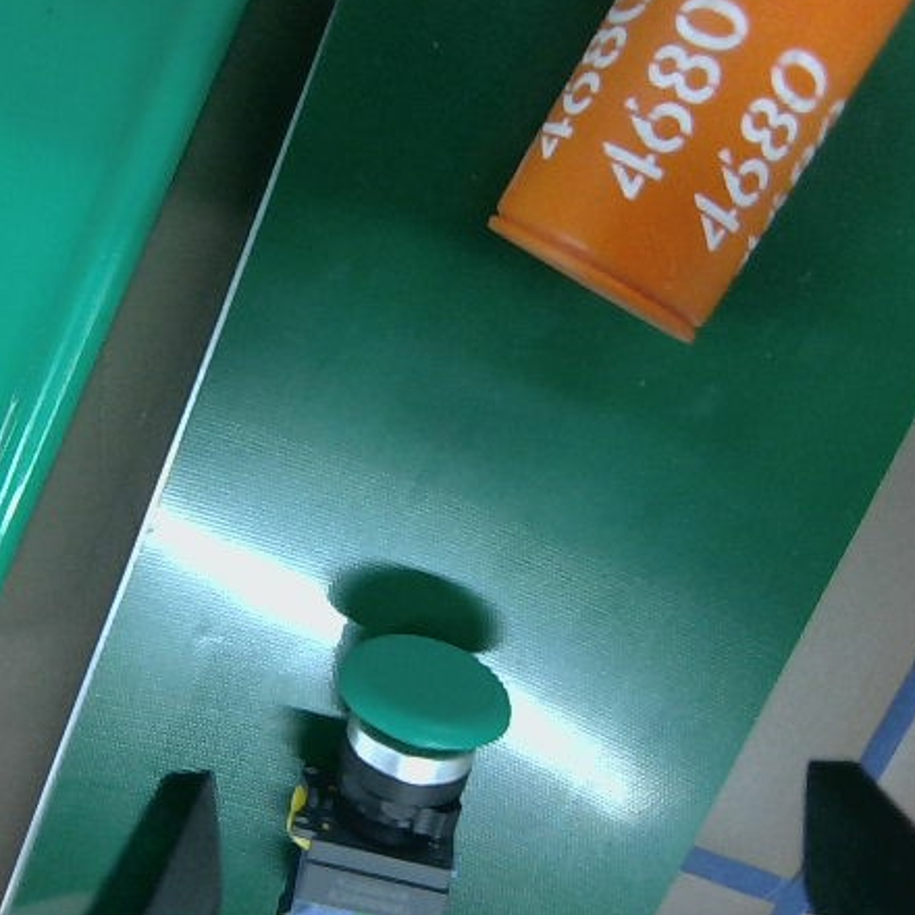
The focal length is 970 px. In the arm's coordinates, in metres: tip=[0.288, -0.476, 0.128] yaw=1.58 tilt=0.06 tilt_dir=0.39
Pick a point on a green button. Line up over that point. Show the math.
Green button: pixel (416, 689)
Spot straight below the gripper: (479, 655)
Error right in the picture ≈ -0.015 m
Error up in the picture ≈ -0.004 m
Picture right, in the arm's axes = (cos(yaw), sin(yaw)) = (cos(1.58), sin(1.58)) = (-0.009, 1.000)
Picture up, in the arm's axes = (-sin(yaw), cos(yaw)) = (-1.000, -0.009)
Move = error right · picture right + error up · picture up = -0.015 · (-0.009, 1.000) + (-0.004) · (-1.000, -0.009) = (0.004, -0.015) m
Target = tip + move = (0.288, -0.476) + (0.004, -0.015) = (0.292, -0.491) m
Length of the move = √(0.004² + (-0.015)²) = 0.016 m
Lined up before the move (within 0.02 m)? 0.016 < 0.02, so yes
